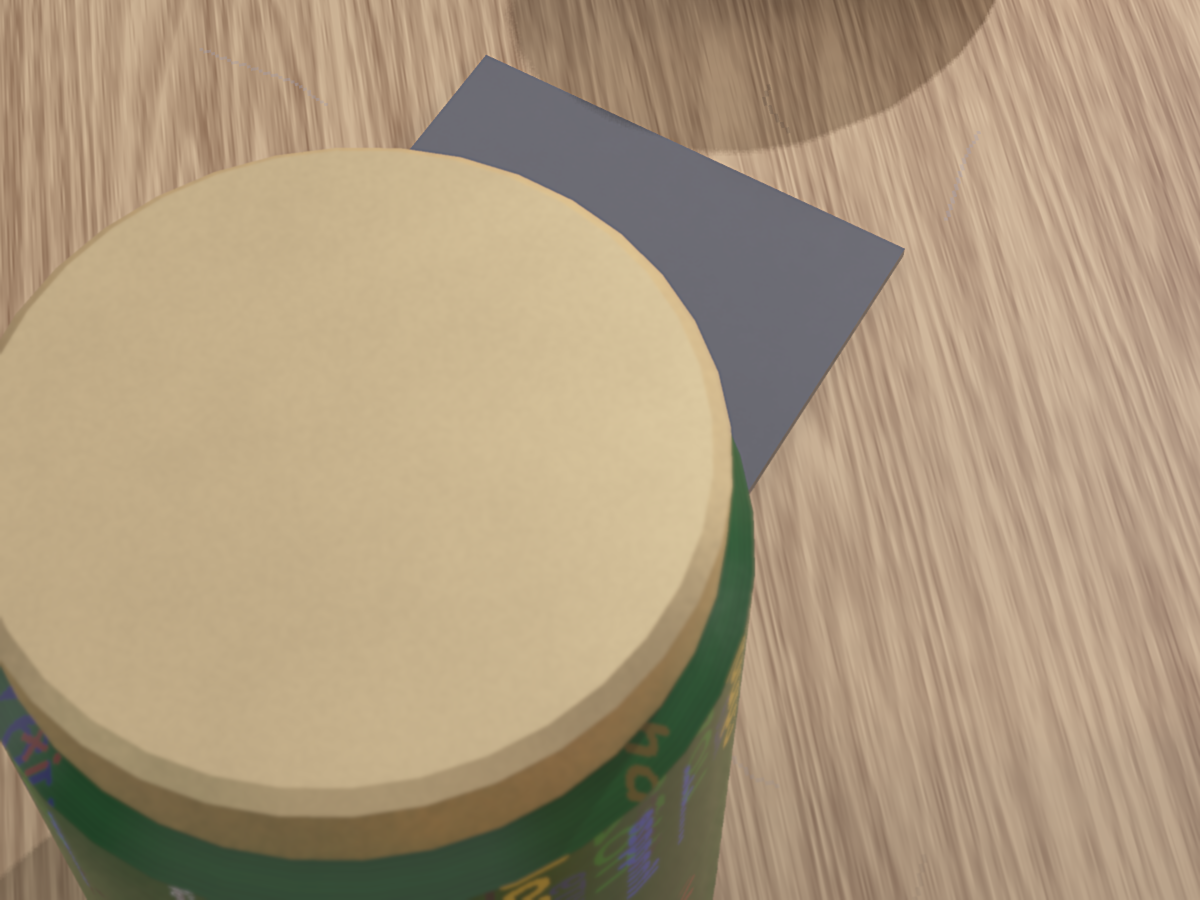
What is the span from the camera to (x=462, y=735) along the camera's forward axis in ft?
0.705

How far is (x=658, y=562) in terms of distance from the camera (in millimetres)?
224

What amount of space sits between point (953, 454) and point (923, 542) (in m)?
0.017

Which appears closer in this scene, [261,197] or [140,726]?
[140,726]

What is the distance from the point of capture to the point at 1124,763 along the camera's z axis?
34.4 cm

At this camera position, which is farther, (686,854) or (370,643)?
(686,854)

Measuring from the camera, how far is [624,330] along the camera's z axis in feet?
0.782

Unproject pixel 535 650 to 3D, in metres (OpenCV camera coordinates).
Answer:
(-0.006, 0.019, 0.219)

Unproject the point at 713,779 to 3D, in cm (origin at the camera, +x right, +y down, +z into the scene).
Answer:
(1.3, 3.7, 26.0)

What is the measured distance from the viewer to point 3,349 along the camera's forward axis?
0.778 feet

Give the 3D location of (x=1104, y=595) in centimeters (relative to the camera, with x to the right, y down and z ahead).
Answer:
(7.9, 2.3, 35.8)

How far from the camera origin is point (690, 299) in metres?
0.385

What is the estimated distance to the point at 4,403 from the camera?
23.4cm

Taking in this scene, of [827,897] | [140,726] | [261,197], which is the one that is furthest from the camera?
[827,897]

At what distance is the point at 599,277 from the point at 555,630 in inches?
1.65

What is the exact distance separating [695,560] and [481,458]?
2.4 cm

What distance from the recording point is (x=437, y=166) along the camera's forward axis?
0.250 metres

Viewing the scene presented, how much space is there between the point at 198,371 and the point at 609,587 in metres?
0.049

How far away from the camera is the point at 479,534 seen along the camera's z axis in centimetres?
22.6

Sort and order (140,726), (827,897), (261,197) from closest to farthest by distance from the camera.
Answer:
(140,726) < (261,197) < (827,897)

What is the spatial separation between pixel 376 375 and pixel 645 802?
0.052 m

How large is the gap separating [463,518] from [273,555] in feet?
0.062

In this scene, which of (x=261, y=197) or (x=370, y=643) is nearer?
(x=370, y=643)
